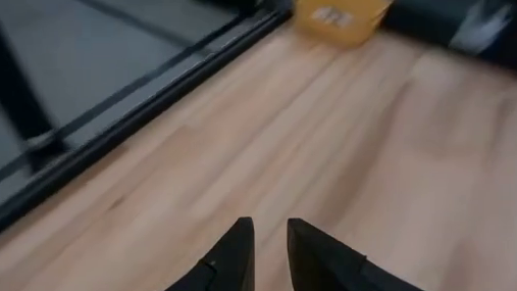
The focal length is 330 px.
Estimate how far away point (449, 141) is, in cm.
43.6
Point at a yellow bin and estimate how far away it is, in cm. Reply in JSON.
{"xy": [342, 11], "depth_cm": 62.6}
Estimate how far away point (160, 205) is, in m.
0.362
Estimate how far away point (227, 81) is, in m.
0.506
